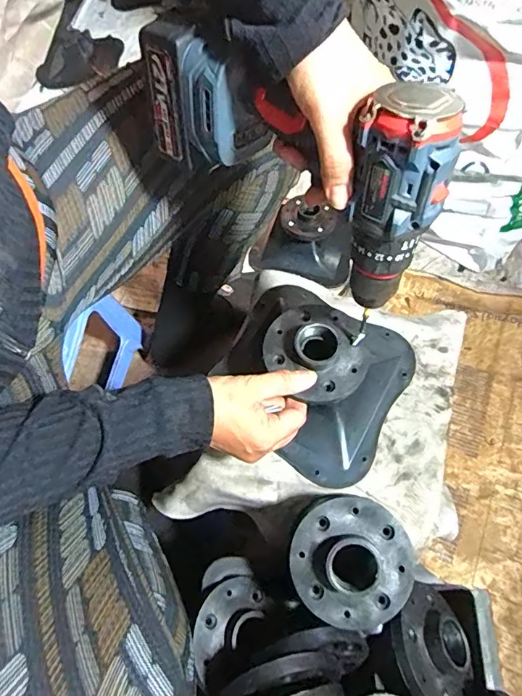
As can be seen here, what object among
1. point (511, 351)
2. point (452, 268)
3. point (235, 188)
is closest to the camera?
point (235, 188)

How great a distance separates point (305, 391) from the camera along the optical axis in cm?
41.8

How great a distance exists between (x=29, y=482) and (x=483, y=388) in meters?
0.667

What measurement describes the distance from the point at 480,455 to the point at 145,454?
0.544 meters

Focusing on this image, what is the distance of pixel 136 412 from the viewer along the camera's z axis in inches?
14.32

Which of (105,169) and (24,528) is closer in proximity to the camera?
(24,528)

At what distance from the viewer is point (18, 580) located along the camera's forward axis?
0.301m

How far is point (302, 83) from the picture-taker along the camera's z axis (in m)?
0.289

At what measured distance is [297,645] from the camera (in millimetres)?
356

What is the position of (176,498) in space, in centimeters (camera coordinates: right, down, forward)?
(-8.5, 15.2, 47.6)

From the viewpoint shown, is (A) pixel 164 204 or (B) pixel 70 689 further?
(A) pixel 164 204

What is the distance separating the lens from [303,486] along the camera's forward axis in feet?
1.480

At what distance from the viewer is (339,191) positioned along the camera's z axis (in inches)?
12.39

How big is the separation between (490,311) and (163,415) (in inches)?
25.37

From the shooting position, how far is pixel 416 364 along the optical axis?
1.661ft

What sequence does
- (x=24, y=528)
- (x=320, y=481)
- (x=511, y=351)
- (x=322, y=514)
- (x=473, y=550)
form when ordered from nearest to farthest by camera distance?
(x=24, y=528), (x=322, y=514), (x=320, y=481), (x=473, y=550), (x=511, y=351)

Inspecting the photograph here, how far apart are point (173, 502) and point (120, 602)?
0.159 metres

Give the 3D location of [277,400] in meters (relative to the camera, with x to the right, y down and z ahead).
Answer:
(0.015, 0.047, 0.422)

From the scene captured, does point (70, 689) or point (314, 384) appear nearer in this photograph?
point (70, 689)

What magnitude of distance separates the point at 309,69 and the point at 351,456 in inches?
12.86

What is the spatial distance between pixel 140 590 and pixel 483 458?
1.834 ft

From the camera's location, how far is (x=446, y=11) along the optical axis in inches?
20.58

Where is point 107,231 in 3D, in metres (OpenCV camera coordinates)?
(-0.156, -0.118, 0.481)
